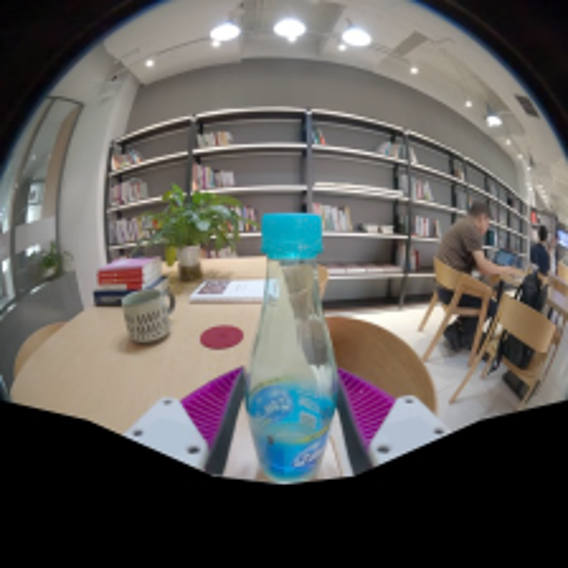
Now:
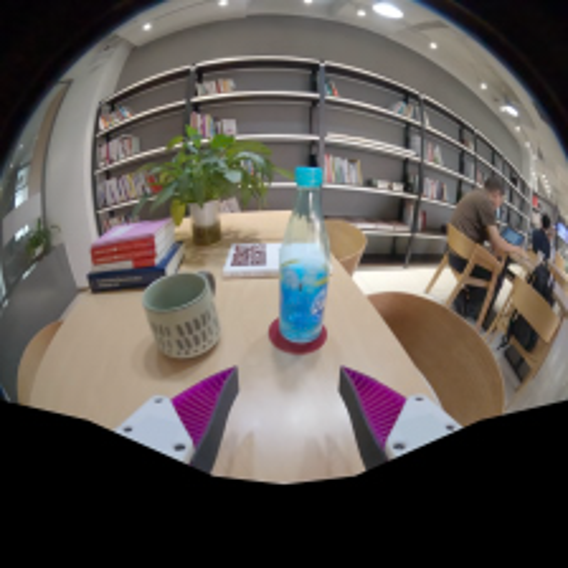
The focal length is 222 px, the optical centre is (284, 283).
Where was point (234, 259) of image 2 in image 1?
[201, 290]
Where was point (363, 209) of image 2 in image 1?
[355, 254]
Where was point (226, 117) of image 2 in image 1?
[225, 169]
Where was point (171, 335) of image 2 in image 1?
[134, 323]
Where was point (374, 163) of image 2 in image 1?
[363, 208]
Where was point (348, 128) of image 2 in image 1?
[337, 175]
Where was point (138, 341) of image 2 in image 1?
[119, 333]
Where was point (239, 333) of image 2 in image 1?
[183, 334]
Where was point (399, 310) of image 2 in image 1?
[339, 333]
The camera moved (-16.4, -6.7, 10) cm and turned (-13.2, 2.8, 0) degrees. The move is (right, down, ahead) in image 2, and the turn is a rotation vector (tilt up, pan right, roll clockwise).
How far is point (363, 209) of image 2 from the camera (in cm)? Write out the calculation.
Match in image 1: (355, 254)
Lens distortion: too large to triangulate
Estimated depth ~ 218.4 cm
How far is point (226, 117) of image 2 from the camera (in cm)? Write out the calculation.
Match in image 1: (225, 169)
Lens distortion: too large to triangulate
Estimated depth ~ 152.4 cm
